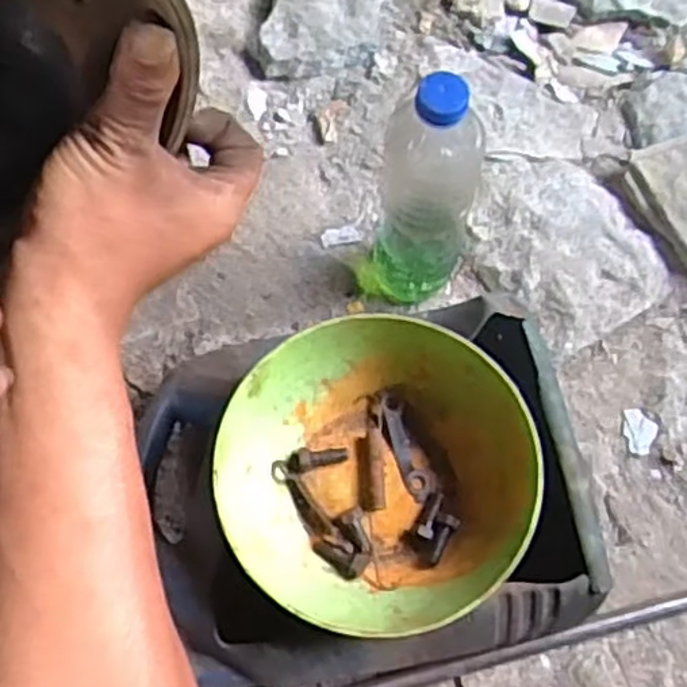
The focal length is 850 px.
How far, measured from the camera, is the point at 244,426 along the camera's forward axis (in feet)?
1.763

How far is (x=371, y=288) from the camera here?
0.692m

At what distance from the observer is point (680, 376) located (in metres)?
0.664

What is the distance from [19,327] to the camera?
0.314 meters

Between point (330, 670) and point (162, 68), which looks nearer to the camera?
point (162, 68)

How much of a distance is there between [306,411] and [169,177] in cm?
26.5

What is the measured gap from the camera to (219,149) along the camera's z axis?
37.2cm

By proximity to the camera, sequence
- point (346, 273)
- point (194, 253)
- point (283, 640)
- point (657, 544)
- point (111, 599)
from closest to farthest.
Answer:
point (111, 599) < point (194, 253) < point (283, 640) < point (657, 544) < point (346, 273)

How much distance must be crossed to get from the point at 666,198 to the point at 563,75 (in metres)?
0.171

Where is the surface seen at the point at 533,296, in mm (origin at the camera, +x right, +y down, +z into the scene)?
(153, -37, 677)

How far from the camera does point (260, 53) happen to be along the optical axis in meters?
0.733

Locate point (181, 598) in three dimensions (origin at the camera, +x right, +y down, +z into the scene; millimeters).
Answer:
(-105, 167, 554)

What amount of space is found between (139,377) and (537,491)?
12.87 inches

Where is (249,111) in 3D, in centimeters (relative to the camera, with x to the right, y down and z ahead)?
(-8.0, -19.8, 73.4)

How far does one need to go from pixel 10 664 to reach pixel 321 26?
58.4cm

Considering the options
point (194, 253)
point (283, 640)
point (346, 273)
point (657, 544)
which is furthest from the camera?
point (346, 273)

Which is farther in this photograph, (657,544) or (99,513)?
(657,544)

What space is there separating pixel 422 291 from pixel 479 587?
256 millimetres

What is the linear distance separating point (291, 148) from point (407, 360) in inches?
10.06

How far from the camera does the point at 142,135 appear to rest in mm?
323

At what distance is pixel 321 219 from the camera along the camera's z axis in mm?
711

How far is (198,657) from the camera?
534mm

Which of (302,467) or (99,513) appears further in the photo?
(302,467)
